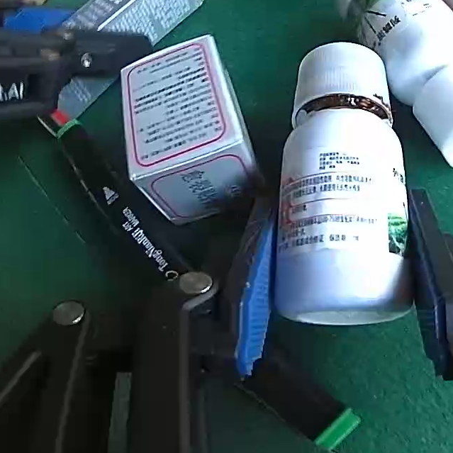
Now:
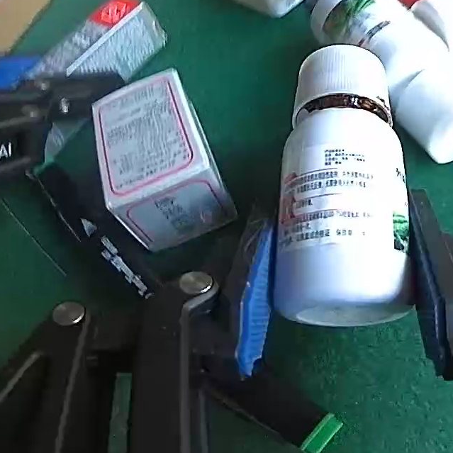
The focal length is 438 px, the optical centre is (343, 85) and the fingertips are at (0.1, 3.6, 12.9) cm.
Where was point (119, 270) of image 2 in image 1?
[140, 243]
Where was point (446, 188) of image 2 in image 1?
out of view
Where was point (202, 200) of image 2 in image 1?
[231, 175]
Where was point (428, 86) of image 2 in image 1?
[448, 83]
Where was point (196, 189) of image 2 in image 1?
[225, 164]
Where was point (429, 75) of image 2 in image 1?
[450, 71]
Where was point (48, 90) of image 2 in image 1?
[71, 40]
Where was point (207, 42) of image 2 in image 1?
[246, 6]
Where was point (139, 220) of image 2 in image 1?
[164, 192]
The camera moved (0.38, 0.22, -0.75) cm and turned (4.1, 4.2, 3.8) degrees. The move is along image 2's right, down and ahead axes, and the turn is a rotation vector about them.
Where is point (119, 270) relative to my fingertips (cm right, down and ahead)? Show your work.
Match in image 1: (140, 243)
Lens distortion: too large to triangulate
Depth by eye ≈ 11.6 cm
Right of the camera ≈ -7.0 cm
Down from the camera ≈ 5.8 cm
Offset = (right, down, depth) - fingertips = (-7.0, 5.8, 11.6) - (0.1, 3.6, 12.9) = (-7.1, 2.2, -1.3) cm
Between the fingers? no
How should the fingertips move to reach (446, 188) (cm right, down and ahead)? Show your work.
Match in image 1: out of view, so can't triangulate
Depth by eye ≈ 14.5 cm
Right of the camera ≈ 3.6 cm
Down from the camera ≈ 3.5 cm
Offset = (right, down, depth) - fingertips = (3.6, 3.5, 14.5) - (0.1, 3.6, 12.9) = (3.5, -0.1, 1.6) cm
Between the fingers? no
